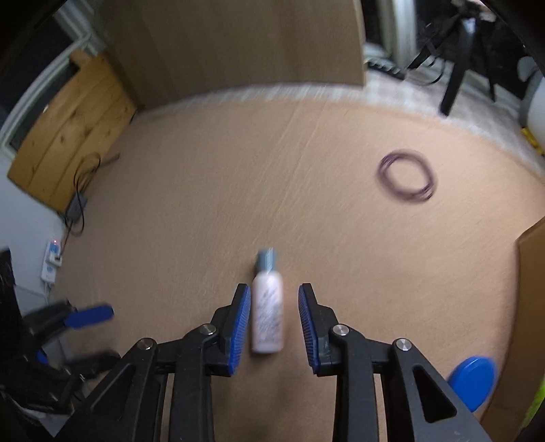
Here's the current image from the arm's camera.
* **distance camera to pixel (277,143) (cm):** 21
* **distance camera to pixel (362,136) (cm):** 18
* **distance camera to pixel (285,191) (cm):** 18
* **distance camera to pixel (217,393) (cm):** 13
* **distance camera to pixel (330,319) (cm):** 9
